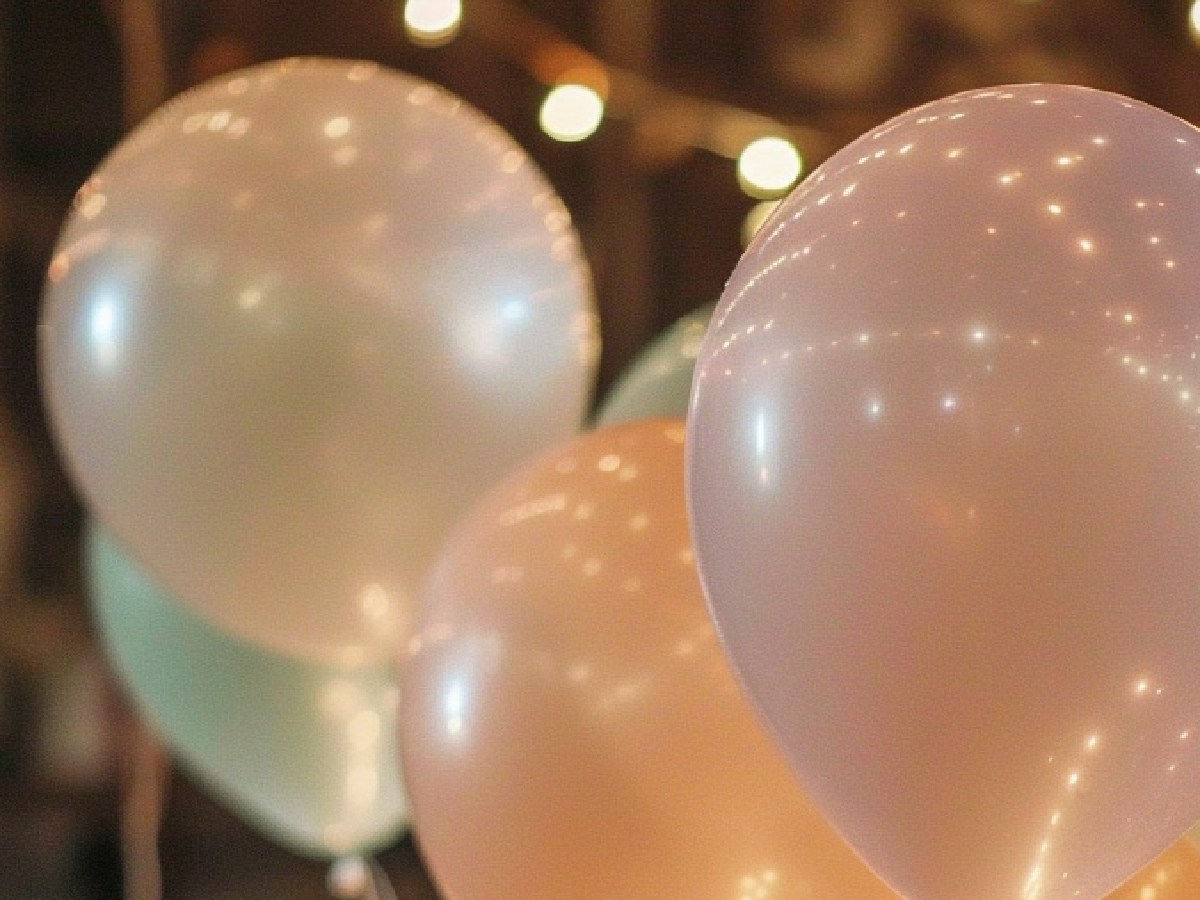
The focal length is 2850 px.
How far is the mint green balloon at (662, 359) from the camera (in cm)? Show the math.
Opposite edges: (710, 303), (601, 425)
Physical size ≈ 13.6 cm
Size in the image = √((710 - 601)² + (425 - 303)²) = 164 px
Distance = focal length × physical size / size in the image = 2850 × 13.6 / 164 = 236.3 cm
